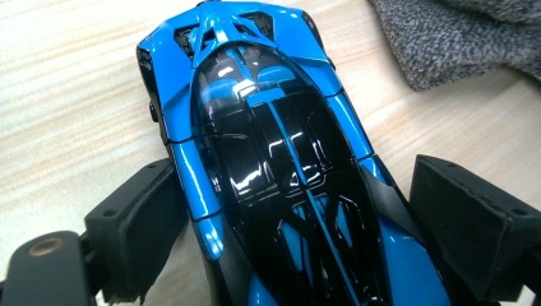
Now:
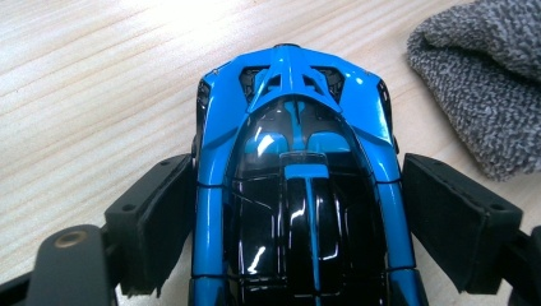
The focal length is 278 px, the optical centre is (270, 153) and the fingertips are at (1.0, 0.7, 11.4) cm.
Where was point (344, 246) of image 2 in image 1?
[308, 131]
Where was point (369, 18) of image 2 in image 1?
out of view
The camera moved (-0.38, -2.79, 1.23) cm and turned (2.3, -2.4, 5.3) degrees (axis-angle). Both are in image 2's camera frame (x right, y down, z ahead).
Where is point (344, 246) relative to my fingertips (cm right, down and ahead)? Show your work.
Match in image 1: (308, 131)
Lens distortion: small
Without the rotation = (308, 131) rotated by (-2.3, 2.4, -5.3) degrees = (318, 138)
Parallax in y = 138 − 246 = -108 px
Pixels from centre = 138 − 153 = -15 px
Depth = (focal length × move down − pixels from centre × move ahead) ÷ parallax = (278 × (-2.79) − (-15) × 1.23) ÷ (-108) = (-775.62 − (-18.45)) ÷ (-108) = -757.17 ÷ (-108) = 7.0 cm
Right of the camera = (x − centre x) × depth ÷ focal length = (344 − 270) × 7.0 ÷ 278 = 1.9 cm
Down from the camera = (y − centre y) × depth ÷ focal length = (246 − 153) × 7.0 ÷ 278 = 2.3 cm
From the fingertips = (right, down, depth) − fingertips = (1.9, 2.3, 7.0) − (1.0, 0.7, 11.4) = (0.9, 1.6, -4.4) cm
Would the fingertips close on that exact spot? maybe
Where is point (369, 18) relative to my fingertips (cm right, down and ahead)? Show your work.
Match in image 1: out of view, so can't triangulate
Depth ≈ 14.4 cm
Right of the camera = (x − centre x) × depth ÷ focal length = (369 − 270) × 14.4 ÷ 278 = 5.1 cm
Down from the camera = (y − centre y) × depth ÷ focal length = (18 − 153) × 14.4 ÷ 278 = -7.0 cm
From the fingertips = (right, down, depth) − fingertips = (5.1, -7.0, 14.4) − (1.0, 0.7, 11.4) = (4.1, -7.7, 3.0) cm
Would the fingertips close on that exact spot? no
